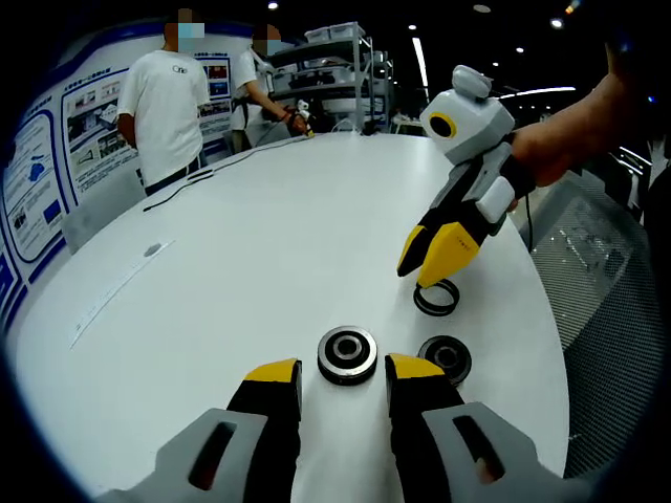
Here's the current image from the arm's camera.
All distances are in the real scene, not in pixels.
distance from point (368, 86) to point (358, 154) is roughly 234.6 centimetres
Looking through the camera, point (209, 219) is about 37.5 centimetres away.
Of the two, point (215, 160) and point (375, 387), the farther is point (215, 160).
Looking through the camera, point (368, 86) is about 220.4 centimetres away.
